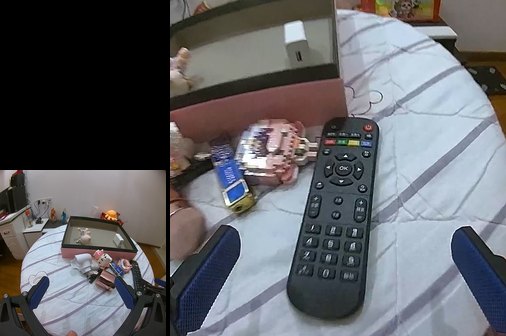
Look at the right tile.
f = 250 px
Query: For this image, is the camera closer to the white charger block located at (295, 43) or not, when compared with the black remote located at (339, 208)?
Result: no
Query: What distance is the pig figurine located at (170, 79) from the camera at? [metres] Number only.
Result: 0.224
Query: Depth to point (268, 78), please. [metres] Number only.
Result: 0.174
